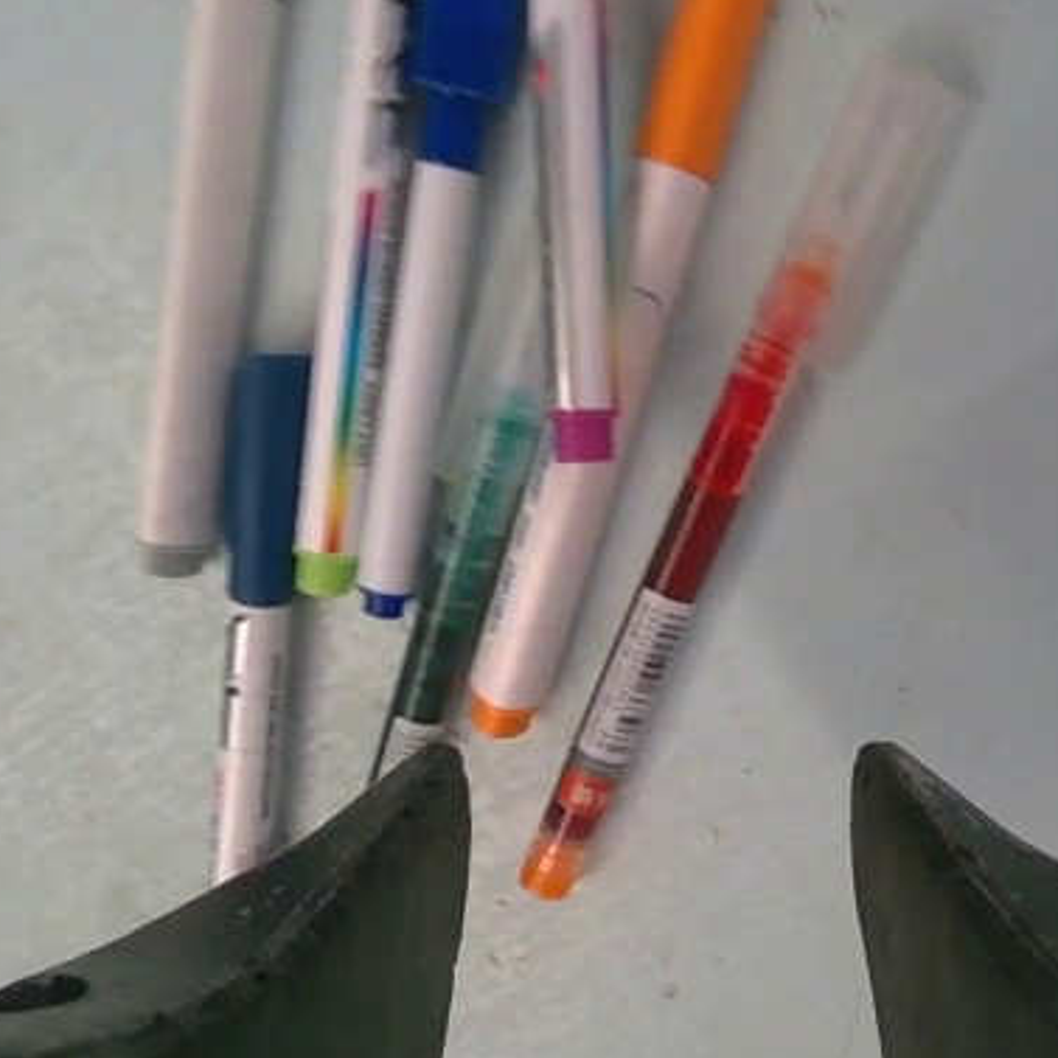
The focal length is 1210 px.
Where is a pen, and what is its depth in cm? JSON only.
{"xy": [893, 127], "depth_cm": 17.3}
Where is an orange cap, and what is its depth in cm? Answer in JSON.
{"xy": [705, 60], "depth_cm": 16.7}
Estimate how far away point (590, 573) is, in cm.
19.8
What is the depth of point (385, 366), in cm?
18.7
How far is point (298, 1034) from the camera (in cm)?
7.9
